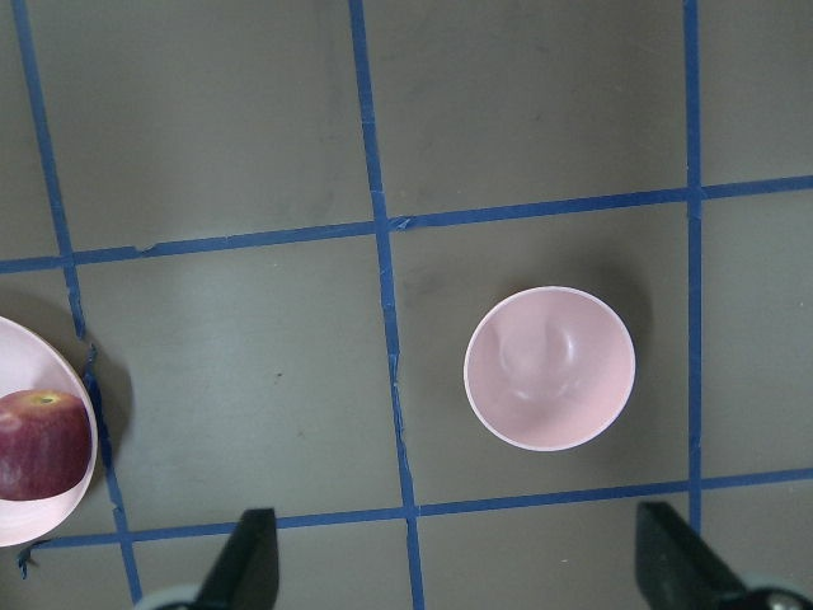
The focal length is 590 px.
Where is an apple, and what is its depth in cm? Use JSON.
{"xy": [46, 441], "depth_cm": 41.0}
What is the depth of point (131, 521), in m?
0.496
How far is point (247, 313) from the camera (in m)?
0.460
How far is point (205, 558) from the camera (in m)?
0.503
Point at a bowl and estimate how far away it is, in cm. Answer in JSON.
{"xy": [549, 367], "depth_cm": 46.2}
